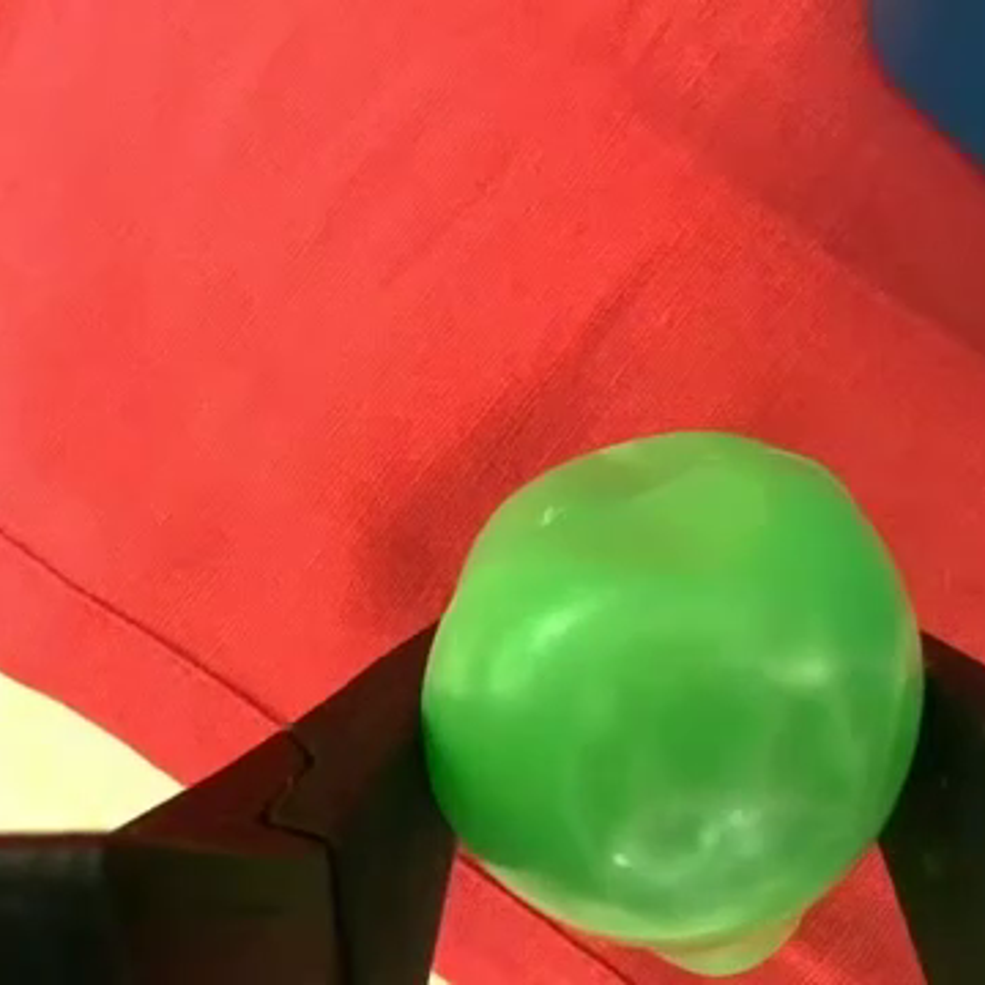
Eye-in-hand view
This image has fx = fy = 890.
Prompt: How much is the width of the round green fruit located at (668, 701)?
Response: Around 4.2 cm

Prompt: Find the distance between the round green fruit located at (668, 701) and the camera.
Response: Around 7.1 cm

